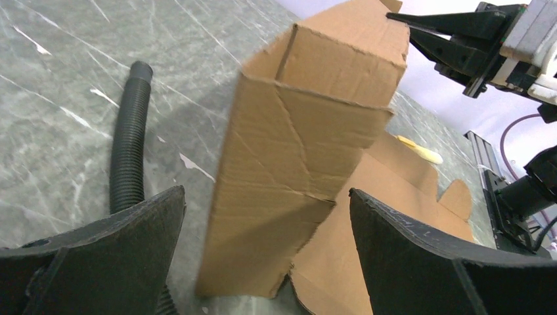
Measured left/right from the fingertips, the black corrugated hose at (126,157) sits 11.8 centimeters left.
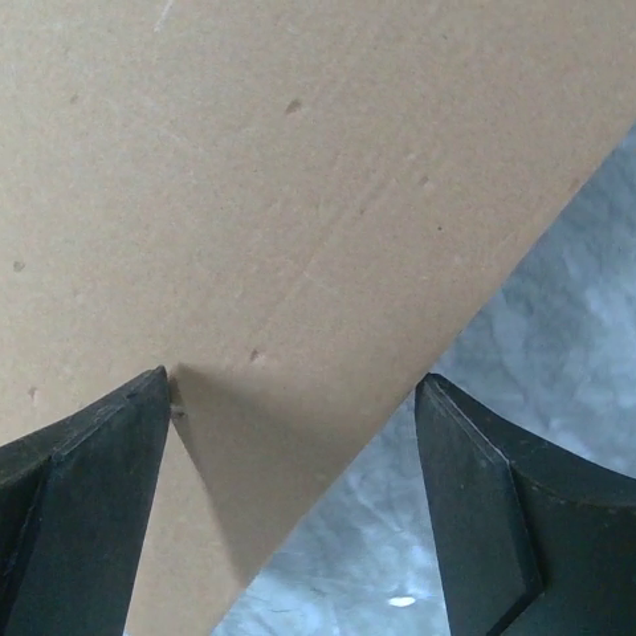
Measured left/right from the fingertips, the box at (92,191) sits 5.2 centimeters left.
